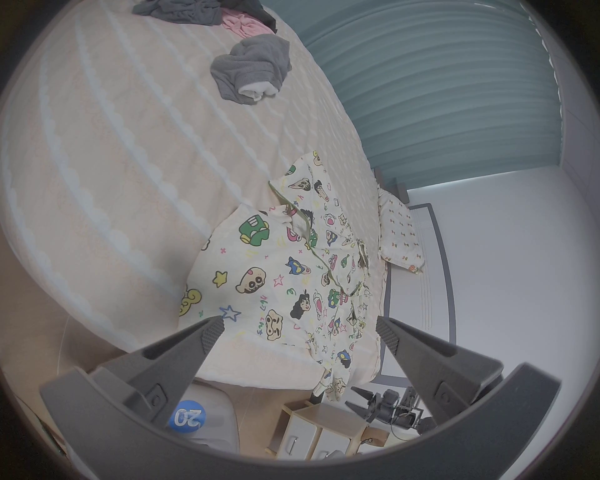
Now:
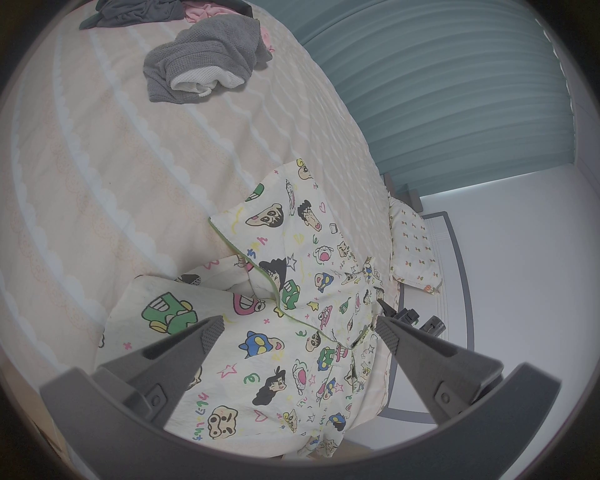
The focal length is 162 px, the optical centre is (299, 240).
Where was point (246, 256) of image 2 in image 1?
[293, 204]
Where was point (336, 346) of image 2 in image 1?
[339, 290]
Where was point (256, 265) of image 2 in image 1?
[298, 210]
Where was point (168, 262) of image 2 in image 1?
[249, 203]
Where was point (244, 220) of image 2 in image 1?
[287, 185]
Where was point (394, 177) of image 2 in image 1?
[384, 171]
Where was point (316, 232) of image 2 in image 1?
[325, 202]
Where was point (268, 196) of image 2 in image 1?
[299, 173]
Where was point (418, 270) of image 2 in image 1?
[403, 251]
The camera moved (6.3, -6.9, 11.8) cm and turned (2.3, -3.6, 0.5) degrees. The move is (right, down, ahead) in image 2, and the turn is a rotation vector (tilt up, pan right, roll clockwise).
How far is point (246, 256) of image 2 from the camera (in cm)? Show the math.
Same point in image 1: (293, 204)
Lens distortion: small
Corrected for the turn = (293, 204) rotated by (-2.3, 3.6, -0.5) degrees = (303, 211)
Disparity in x = 303 − 246 = 57 px
Pixels from centre = 303 − 299 = 4 px
Depth = (focal length × move right − pixels from centre × move ahead) / disparity = (162 × 6.3 − 4 × 11.8) / 57 = (1020.6 − 47.2) / 57 = 973.4 / 57 = 17.1 cm
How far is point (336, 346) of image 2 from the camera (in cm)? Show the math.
Same point in image 1: (339, 290)
Lens distortion: too large to triangulate
Estimated depth ≈ 30.4 cm
